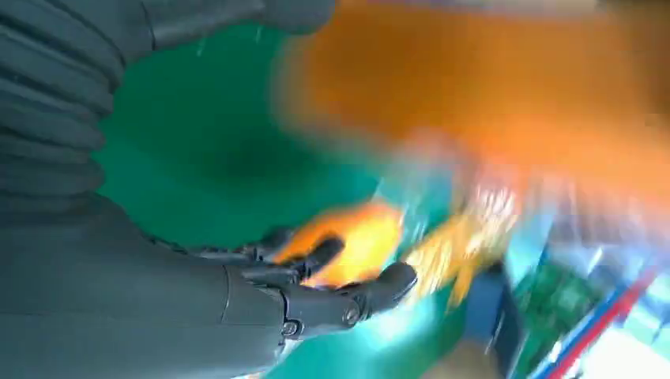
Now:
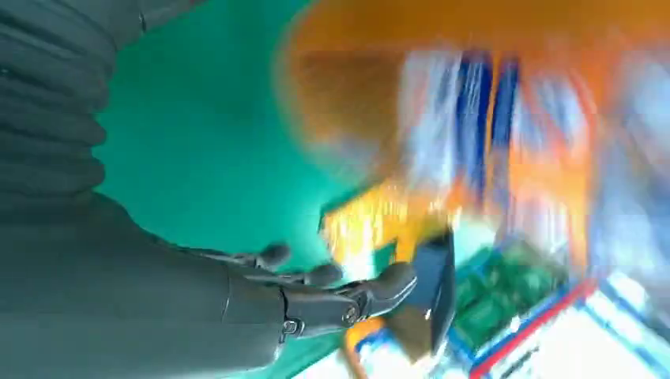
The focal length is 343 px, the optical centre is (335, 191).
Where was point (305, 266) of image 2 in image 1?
hidden
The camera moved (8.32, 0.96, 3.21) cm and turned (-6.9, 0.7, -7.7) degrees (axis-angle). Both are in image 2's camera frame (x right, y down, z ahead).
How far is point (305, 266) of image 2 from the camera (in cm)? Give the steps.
In image 1: hidden, so can't triangulate
Estimated depth ≈ 45.9 cm
